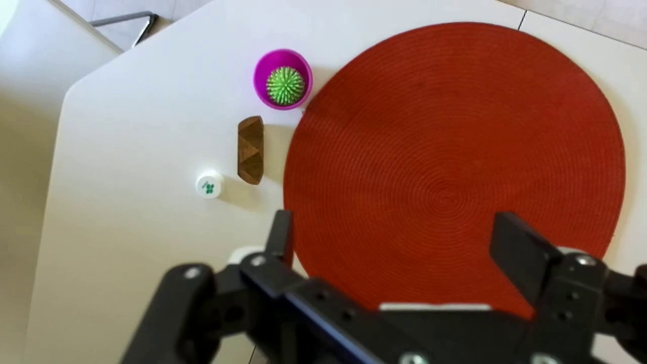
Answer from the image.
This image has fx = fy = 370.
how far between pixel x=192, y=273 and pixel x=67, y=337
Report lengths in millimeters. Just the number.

517

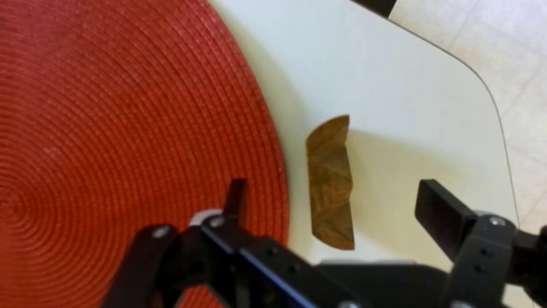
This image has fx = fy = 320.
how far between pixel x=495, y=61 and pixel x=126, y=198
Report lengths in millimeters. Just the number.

1044

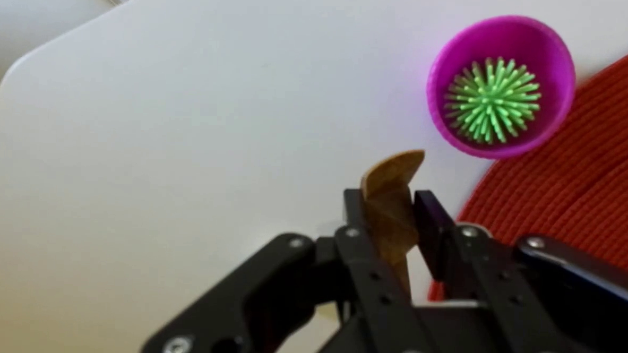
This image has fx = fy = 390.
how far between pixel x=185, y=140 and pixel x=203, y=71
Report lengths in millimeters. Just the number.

38

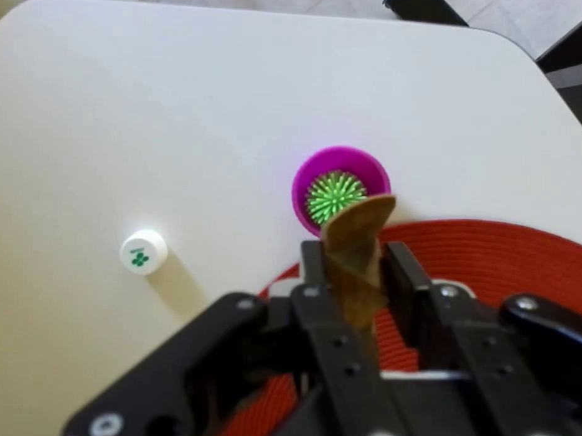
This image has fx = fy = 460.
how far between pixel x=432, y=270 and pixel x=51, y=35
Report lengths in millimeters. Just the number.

304

